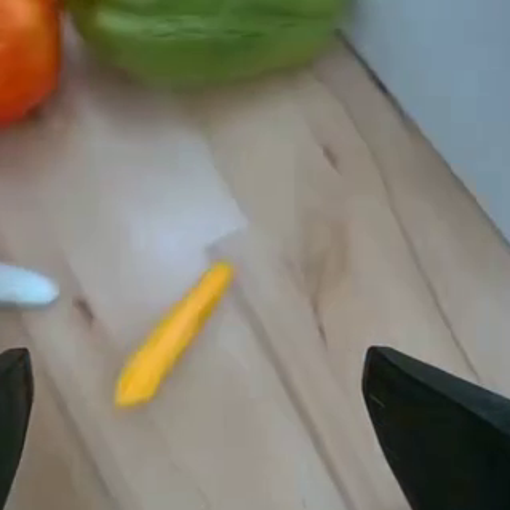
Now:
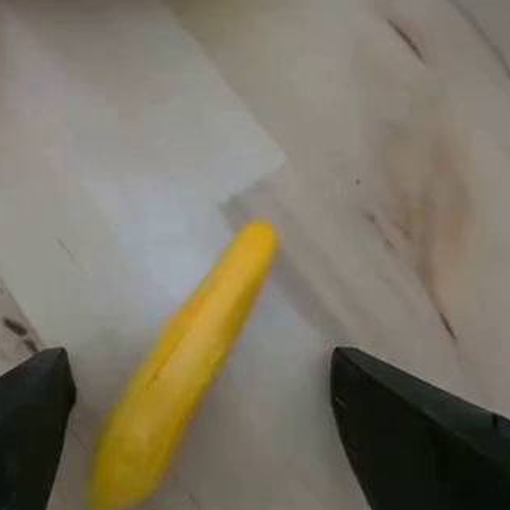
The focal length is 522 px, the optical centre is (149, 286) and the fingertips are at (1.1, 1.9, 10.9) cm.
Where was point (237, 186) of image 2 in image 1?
[215, 235]
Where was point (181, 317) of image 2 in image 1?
[175, 309]
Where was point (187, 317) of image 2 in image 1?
[178, 310]
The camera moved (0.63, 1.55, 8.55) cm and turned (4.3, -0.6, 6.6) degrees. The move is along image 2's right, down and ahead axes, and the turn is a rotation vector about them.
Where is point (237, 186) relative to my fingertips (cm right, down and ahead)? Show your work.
Match in image 1: (215, 235)
Lens distortion: small
Without the rotation = (215, 235) rotated by (-4.3, 0.6, -6.6) degrees = (216, 267)
Disparity in y = 267 - 186 = 81 px
Pixels from centre = 267 - 286 = -19 px
Depth = (focal length * move down - pixels from centre * move ahead) / disparity = (522 * 1.55 - (-19) * 8.55) / 81 = (809.1 - (-162.45)) / 81 = 971.55 / 81 = 12.0 cm
Right of the camera = (x - centre x) * depth / focal length = (237 - 149) * 12.0 / 522 = 2.0 cm
Down from the camera = (y - centre y) * depth / focal length = (186 - 286) * 12.0 / 522 = -2.3 cm
Offset = (right, down, depth) - fingertips = (2.0, -2.3, 12.0) - (1.1, 1.9, 10.9) = (0.9, -4.2, 1.1) cm
Between the fingers? no
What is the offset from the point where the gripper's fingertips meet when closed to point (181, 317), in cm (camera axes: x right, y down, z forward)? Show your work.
Match in image 1: (175, 309)
Lens distortion: small
Without the rotation = (175, 309) rotated by (-4.3, 0.6, -6.6) degrees = (185, 345)
Disparity in y = 345 - 317 = 28 px
Pixels from centre = 345 - 286 = 59 px
Depth = (focal length * move down - pixels from centre * move ahead) / disparity = (522 * 1.55 - 59 * 8.55) / 28 = (809.1 - 504.45) / 28 = 304.65 / 28 = 10.9 cm
Right of the camera = (x - centre x) * depth / focal length = (181 - 149) * 10.9 / 522 = 0.7 cm
Down from the camera = (y - centre y) * depth / focal length = (317 - 286) * 10.9 / 522 = 0.6 cm
Offset = (right, down, depth) - fingertips = (0.7, 0.6, 10.9) - (1.1, 1.9, 10.9) = (-0.4, -1.3, 0.0) cm
Between the fingers? maybe
